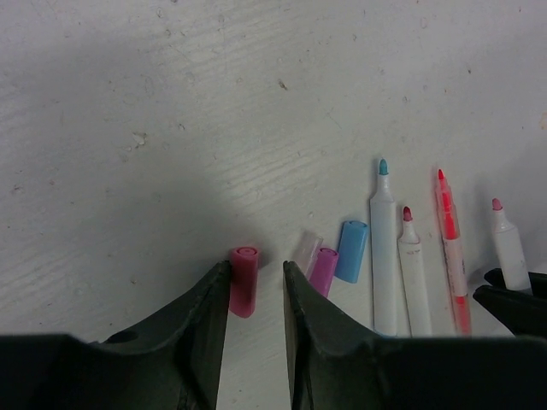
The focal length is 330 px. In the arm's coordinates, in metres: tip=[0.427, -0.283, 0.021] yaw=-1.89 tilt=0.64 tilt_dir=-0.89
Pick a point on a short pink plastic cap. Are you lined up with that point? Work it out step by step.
Short pink plastic cap: pixel (244, 283)
Where the gripper would land if lowered straight down: (260, 262)
Error right in the picture ≈ -0.009 m
Error up in the picture ≈ -0.007 m
Picture right, in the arm's axes = (cos(yaw), sin(yaw)) = (cos(-1.89), sin(-1.89)) = (-0.314, -0.949)
Picture up, in the arm's axes = (-sin(yaw), cos(yaw)) = (0.949, -0.314)
Move = error right × picture right + error up × picture up = -0.009 × (-0.314, -0.949) + (-0.007) × (0.949, -0.314) = (-0.004, 0.011) m
Target = tip + move = (0.427, -0.283) + (-0.004, 0.011) = (0.423, -0.272) m
Distance to move = √((-0.004)² + 0.011²) = 0.012 m
Lined up (within 0.02 m)? 0.012 < 0.02, so yes
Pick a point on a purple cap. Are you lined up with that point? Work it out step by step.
Purple cap: pixel (324, 272)
Where the gripper would land if lowered straight down: (260, 262)
Error right in the picture ≈ 0.033 m
Error up in the picture ≈ -0.012 m
Picture right, in the arm's axes = (cos(yaw), sin(yaw)) = (cos(-1.89), sin(-1.89)) = (-0.314, -0.949)
Picture up, in the arm's axes = (-sin(yaw), cos(yaw)) = (0.949, -0.314)
Move = error right × picture right + error up × picture up = 0.033 × (-0.314, -0.949) + (-0.012) × (0.949, -0.314) = (-0.022, -0.028) m
Target = tip + move = (0.427, -0.283) + (-0.022, -0.028) = (0.405, -0.311) m
Distance to move = √((-0.022)² + (-0.028)²) = 0.036 m
Lined up (within 0.02 m)? 0.036 ≥ 0.02, so no
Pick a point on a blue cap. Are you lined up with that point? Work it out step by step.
Blue cap: pixel (350, 251)
Where the gripper would land if lowered straight down: (260, 262)
Error right in the picture ≈ 0.049 m
Error up in the picture ≈ -0.004 m
Picture right, in the arm's axes = (cos(yaw), sin(yaw)) = (cos(-1.89), sin(-1.89)) = (-0.314, -0.949)
Picture up, in the arm's axes = (-sin(yaw), cos(yaw)) = (0.949, -0.314)
Move = error right × picture right + error up × picture up = 0.049 × (-0.314, -0.949) + (-0.004) × (0.949, -0.314) = (-0.019, -0.045) m
Target = tip + move = (0.427, -0.283) + (-0.019, -0.045) = (0.408, -0.328) m
Distance to move = √((-0.019)² + (-0.045)²) = 0.049 m
Lined up (within 0.02 m)? 0.049 ≥ 0.02, so no
